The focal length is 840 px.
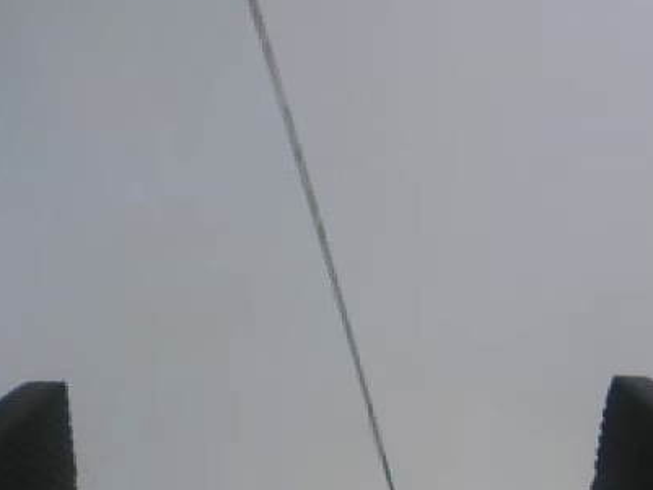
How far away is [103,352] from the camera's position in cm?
56.2

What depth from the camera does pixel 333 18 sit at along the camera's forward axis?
491 millimetres

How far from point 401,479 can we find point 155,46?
1.122 feet

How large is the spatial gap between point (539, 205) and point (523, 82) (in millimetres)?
80

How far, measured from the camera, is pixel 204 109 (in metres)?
0.51

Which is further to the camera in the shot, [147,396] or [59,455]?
[147,396]

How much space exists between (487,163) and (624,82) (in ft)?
0.31

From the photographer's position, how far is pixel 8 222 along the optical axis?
0.53m

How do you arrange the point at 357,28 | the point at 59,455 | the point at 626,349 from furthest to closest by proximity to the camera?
the point at 626,349 → the point at 357,28 → the point at 59,455

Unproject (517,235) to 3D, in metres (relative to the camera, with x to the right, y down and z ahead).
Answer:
(0.123, -0.006, 0.540)

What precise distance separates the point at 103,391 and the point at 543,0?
0.38 metres

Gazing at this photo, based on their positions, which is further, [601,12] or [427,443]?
[427,443]

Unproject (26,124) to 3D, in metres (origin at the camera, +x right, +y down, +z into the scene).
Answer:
(-0.179, -0.072, 0.509)

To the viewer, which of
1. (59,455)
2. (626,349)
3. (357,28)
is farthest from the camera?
(626,349)

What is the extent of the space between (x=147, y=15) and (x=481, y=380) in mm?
321

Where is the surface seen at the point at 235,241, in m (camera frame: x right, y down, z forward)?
(-0.058, -0.002, 0.538)

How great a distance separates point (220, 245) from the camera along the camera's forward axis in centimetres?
53.8

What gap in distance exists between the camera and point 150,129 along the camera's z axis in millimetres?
512

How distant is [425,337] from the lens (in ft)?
1.85

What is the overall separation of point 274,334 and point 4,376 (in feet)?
0.59

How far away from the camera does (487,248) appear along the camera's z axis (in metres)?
0.54

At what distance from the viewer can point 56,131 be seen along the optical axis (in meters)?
0.51
